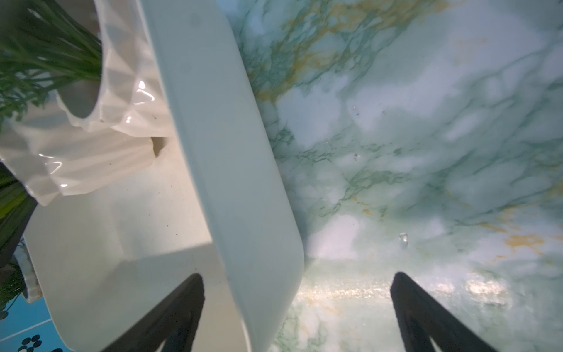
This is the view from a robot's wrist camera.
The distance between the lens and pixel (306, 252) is 151 mm.
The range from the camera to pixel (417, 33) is 103 mm.
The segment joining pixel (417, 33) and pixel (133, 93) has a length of 152 mm.
